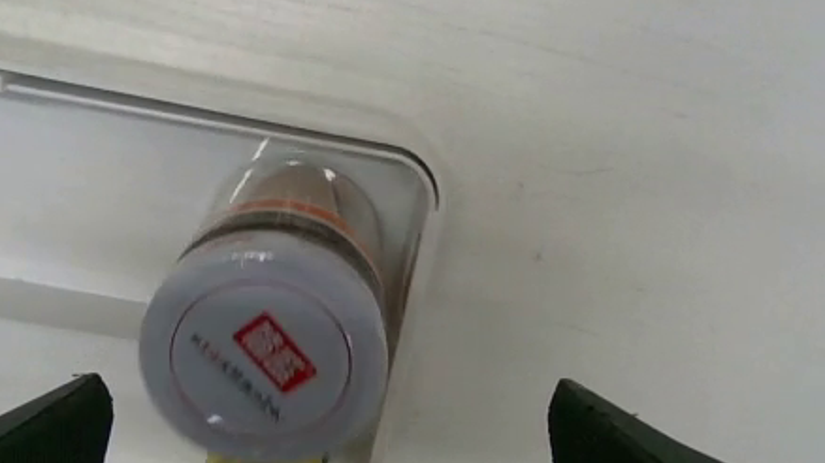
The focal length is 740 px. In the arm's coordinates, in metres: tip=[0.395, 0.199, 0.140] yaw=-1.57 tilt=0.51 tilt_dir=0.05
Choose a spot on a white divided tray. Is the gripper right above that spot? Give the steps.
White divided tray: pixel (12, 207)
Going straight down, the gripper lands at: (335, 336)
Offset right in the image ≈ -0.122 m
Offset up in the image ≈ 0.007 m
Image right, in the arm's axes = (cos(yaw), sin(yaw)) = (cos(-1.57), sin(-1.57)) = (0.001, -1.000)
Image up, in the arm's axes = (-sin(yaw), cos(yaw)) = (1.000, 0.001)
Move = offset right * image right + offset up * image up = -0.122 * (0.001, -1.000) + 0.007 * (1.000, 0.001) = (0.007, 0.122) m
New position = tip + move = (0.395, 0.199) + (0.007, 0.122) = (0.402, 0.321) m
Distance to move = sqrt(0.007^2 + 0.122^2) = 0.122 m
Lined up (within 0.02 m)? 0.122 >= 0.02, so no
